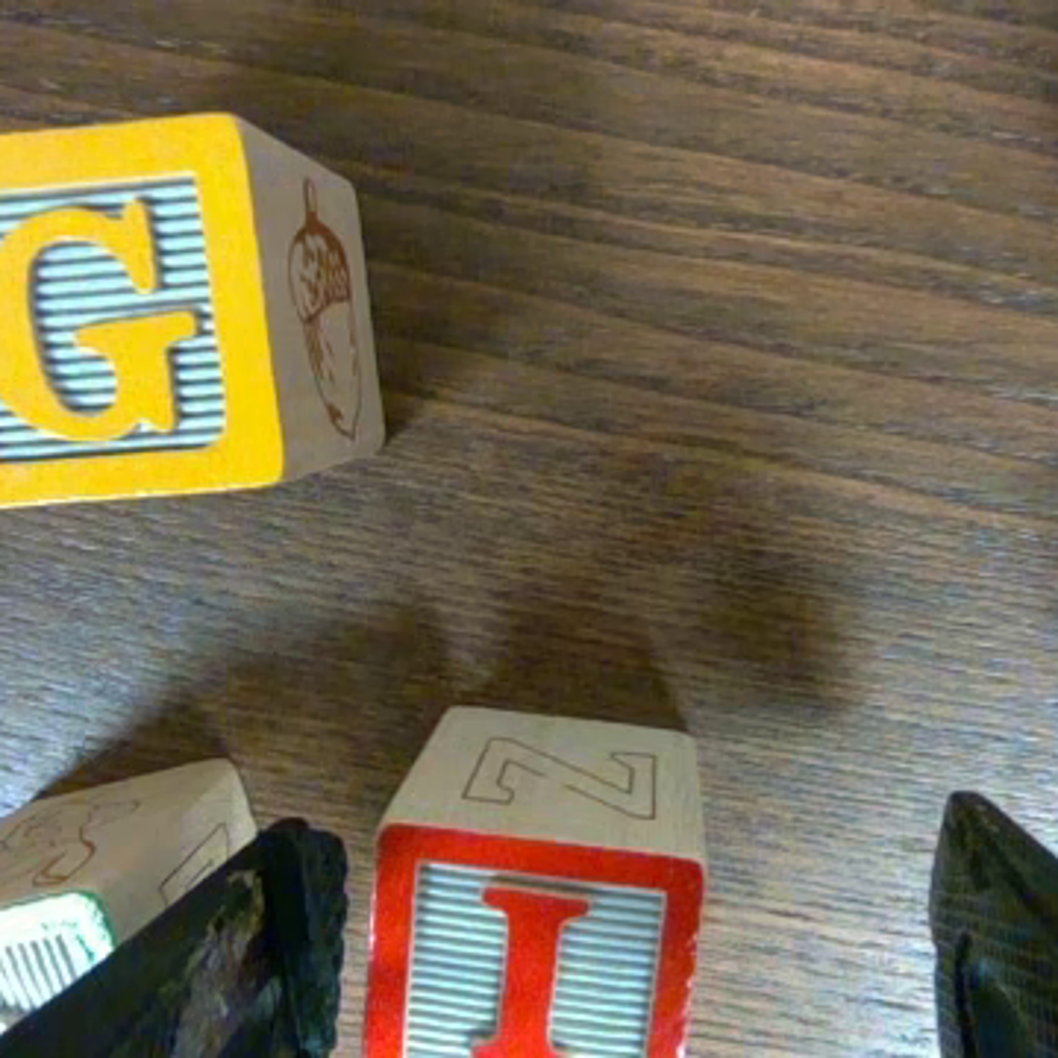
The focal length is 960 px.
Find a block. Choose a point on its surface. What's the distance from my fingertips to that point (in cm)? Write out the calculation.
Where the fingertips would meet: pixel (595, 868), depth ≈ 9.5 cm
Block: pixel (136, 260), depth ≈ 7.9 cm
Ahead = object depth − fingertip depth = 7.9 − 9.5 = -1.6 cm
Right of the fingertips ≈ -3.8 cm
Down from the fingertips ≈ -5.6 cm
Distance = √(ahead² + right² + down²) = √((-1.6)² + (-3.8)² + (-5.6)²) = 7.0 cm
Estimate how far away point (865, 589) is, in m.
0.11
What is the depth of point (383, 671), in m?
0.12
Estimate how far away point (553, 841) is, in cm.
8.5
